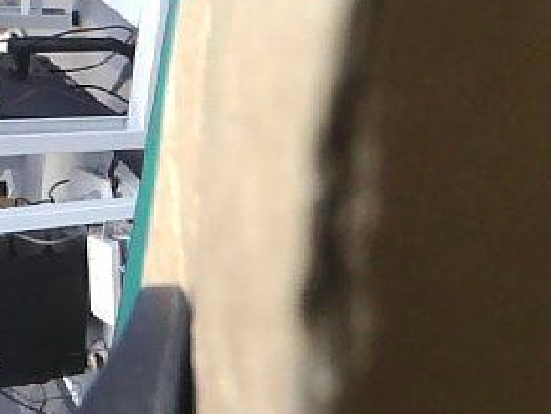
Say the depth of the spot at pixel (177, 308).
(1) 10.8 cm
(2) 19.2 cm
1
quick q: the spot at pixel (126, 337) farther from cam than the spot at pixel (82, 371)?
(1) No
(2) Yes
1
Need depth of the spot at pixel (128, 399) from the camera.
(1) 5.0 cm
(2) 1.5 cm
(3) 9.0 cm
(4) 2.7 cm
3
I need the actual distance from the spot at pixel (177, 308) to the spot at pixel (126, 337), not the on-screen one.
0.8 cm
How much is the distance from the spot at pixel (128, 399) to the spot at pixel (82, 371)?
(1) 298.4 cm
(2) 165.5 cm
1
